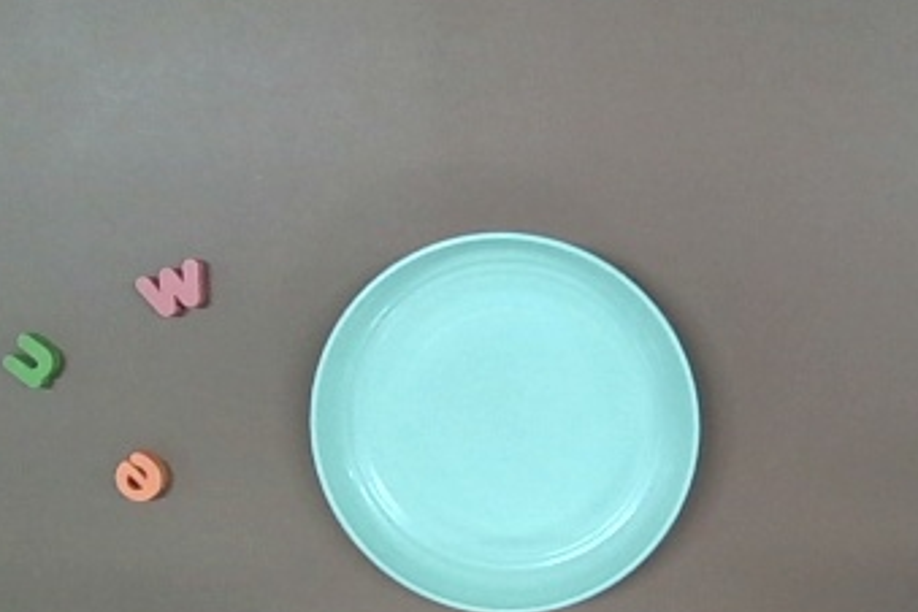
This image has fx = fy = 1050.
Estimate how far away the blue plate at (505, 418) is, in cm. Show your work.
Real span ≈ 19.8 cm
Edges: (312, 423), (697, 423)
Span in the image = 697 − 312 = 385 px
Distance from the camera = focal length × real span / span in the image = 1050 × 19.8 / 385 = 54.0 cm
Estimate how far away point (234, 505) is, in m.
0.573
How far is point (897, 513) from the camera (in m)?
0.557
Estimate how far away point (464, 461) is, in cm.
55.8
